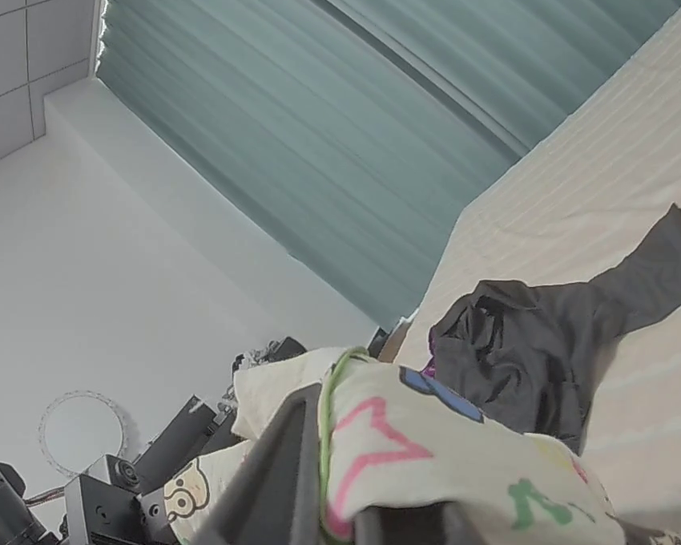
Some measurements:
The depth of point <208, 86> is 7.2ft.
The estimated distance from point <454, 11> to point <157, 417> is 8.6ft.
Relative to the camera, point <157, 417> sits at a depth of 7.7ft.
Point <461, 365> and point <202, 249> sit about 7.3ft from each other.
